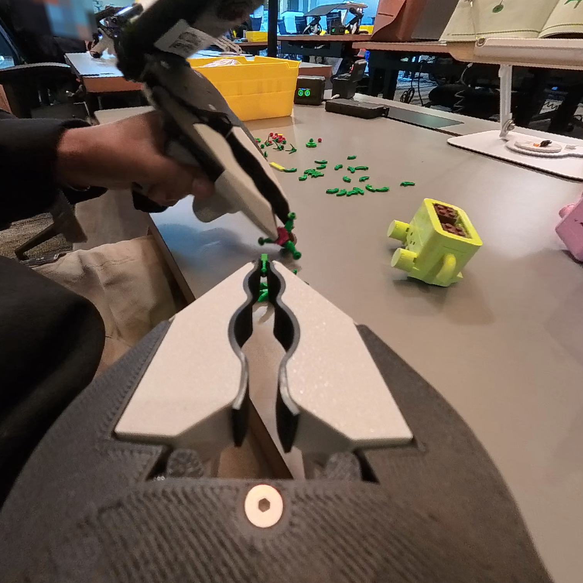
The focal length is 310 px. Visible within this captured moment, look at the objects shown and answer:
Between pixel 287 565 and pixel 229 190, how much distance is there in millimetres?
222

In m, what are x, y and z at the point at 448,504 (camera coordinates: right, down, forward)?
(0.027, 0.037, 0.056)

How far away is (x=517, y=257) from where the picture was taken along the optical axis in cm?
29.4

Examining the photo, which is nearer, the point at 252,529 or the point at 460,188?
the point at 252,529

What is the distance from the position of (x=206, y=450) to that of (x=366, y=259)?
0.780 feet

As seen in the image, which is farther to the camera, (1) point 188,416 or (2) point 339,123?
(2) point 339,123

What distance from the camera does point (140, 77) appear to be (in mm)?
237

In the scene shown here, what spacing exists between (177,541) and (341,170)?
0.470 meters

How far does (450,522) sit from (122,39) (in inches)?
12.66

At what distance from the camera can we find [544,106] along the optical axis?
10.485 ft

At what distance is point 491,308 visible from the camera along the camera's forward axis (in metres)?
0.240

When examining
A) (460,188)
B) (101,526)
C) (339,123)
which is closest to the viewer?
(101,526)

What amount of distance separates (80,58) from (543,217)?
161.3 cm

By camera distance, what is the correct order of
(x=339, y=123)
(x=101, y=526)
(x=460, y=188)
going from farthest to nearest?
(x=339, y=123) > (x=460, y=188) > (x=101, y=526)

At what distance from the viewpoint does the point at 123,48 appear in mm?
225

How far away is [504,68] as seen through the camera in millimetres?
486

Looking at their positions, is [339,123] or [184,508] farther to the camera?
[339,123]

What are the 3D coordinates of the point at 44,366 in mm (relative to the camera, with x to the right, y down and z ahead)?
(-132, 40, 154)

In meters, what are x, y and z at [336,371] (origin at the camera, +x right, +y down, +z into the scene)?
(0.011, 0.020, 0.080)

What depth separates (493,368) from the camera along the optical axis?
0.648 ft

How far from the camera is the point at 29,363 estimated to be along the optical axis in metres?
0.147

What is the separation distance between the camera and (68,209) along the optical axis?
11.36 inches
